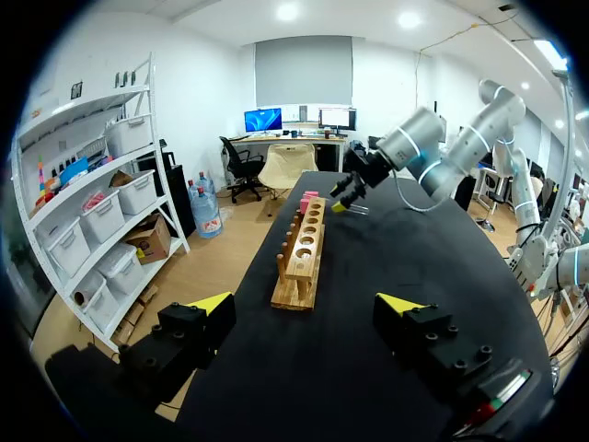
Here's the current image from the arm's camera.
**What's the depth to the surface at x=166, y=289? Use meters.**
1.15

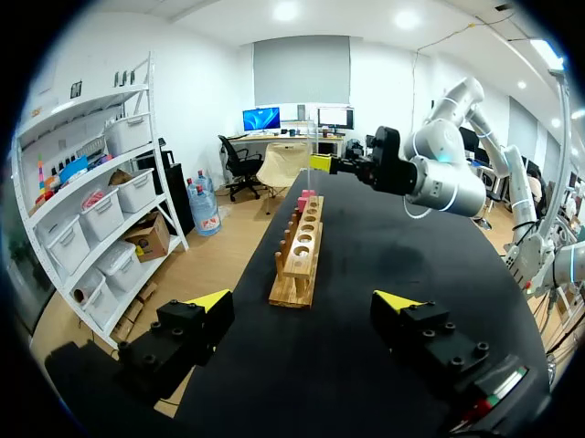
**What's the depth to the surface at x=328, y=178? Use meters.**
0.83

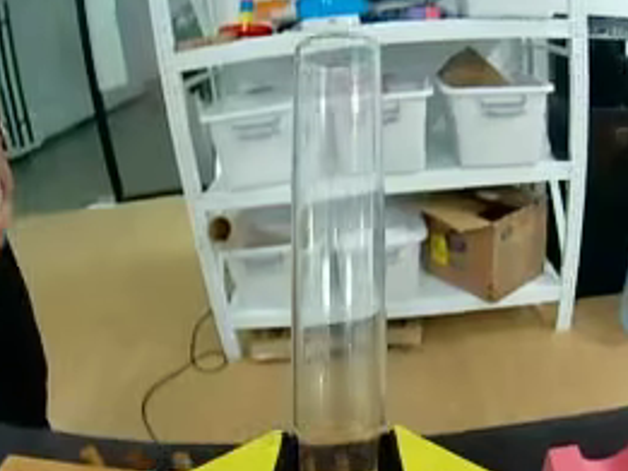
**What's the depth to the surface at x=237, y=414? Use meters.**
1.47

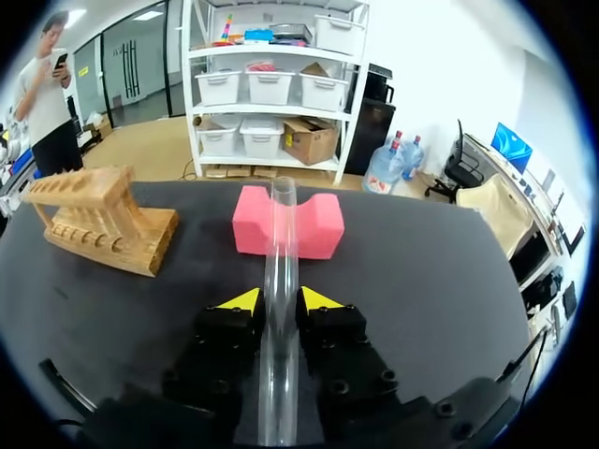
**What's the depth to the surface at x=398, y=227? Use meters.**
0.20

